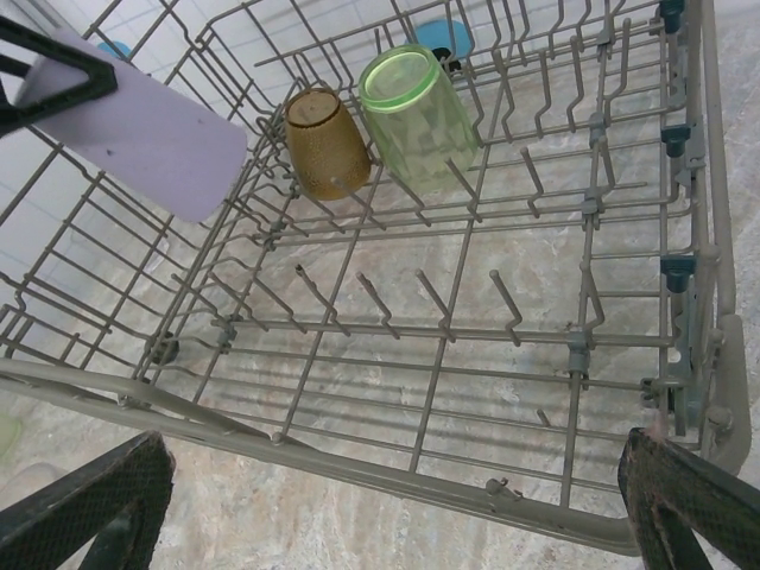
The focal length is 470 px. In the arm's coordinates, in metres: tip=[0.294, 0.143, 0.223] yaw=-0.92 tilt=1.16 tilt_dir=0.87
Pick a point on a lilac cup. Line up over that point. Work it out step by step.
Lilac cup: at (154, 137)
Where the gripper would land: (488, 516)
Offset right in the image: about -0.178 m
Offset up in the image: about 0.232 m
Image right, in the arm's axes = (cos(yaw), sin(yaw)) = (cos(-0.92), sin(-0.92)) = (0.606, -0.796)
Image up, in the arm's axes = (-sin(yaw), cos(yaw)) = (0.796, 0.606)
Move = offset right * image right + offset up * image up = -0.178 * (0.606, -0.796) + 0.232 * (0.796, 0.606) = (0.077, 0.282) m
Goal = tip + move = (0.294, 0.143) + (0.077, 0.282) = (0.371, 0.425) m
Distance to move = sqrt(0.077^2 + 0.282^2) = 0.292 m
Lined up before moving (within 0.02 m)? 0.292 >= 0.02, so no
